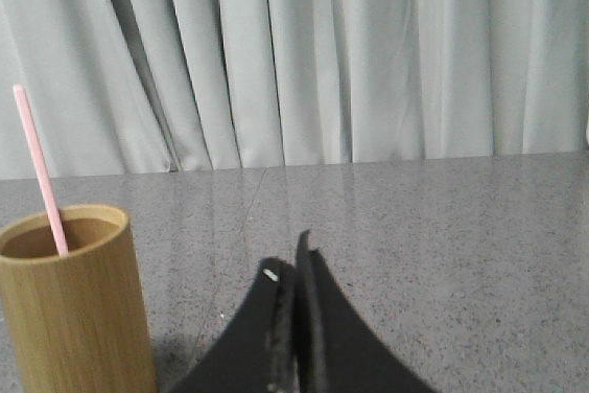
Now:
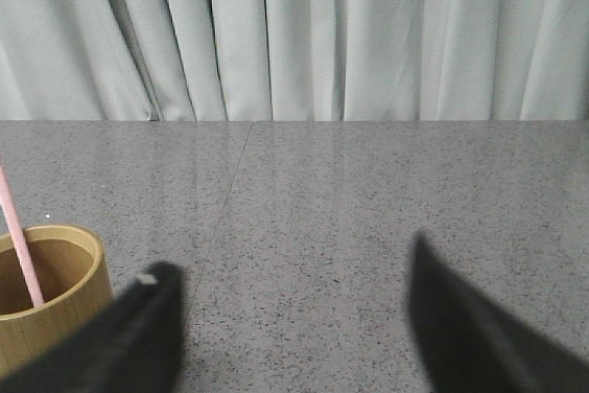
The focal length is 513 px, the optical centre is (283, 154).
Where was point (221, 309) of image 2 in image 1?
hidden
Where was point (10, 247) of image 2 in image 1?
[46, 223]
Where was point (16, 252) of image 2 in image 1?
[50, 225]
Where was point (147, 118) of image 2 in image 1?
[167, 170]
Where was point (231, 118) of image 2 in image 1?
[245, 165]
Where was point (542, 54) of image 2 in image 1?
[535, 90]
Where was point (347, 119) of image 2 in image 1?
[355, 161]
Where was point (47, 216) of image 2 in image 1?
hidden
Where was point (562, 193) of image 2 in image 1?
[567, 208]
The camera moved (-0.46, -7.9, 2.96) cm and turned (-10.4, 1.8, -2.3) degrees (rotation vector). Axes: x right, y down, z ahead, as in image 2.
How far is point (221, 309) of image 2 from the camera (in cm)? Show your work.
Same point in image 1: hidden, so can't triangulate
Depth by eye ~ 43.4 cm
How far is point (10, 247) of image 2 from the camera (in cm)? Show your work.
Same point in image 1: (46, 223)
Lens distortion: small
Corrected for the turn = (46, 223) rotated by (10.4, -1.8, 2.3) degrees = (27, 120)
Parallax in y = 120 - 247 = -127 px
Pixels from centre = 120 - 154 = -34 px
Depth = (focal length * move down - pixels from centre * move ahead) / parallax = (513 * (-7.9) - (-34) * 2.96) / (-127) = (-4052.7 - (-100.64)) / (-127) = -3952.06 / (-127) = 31.1 cm
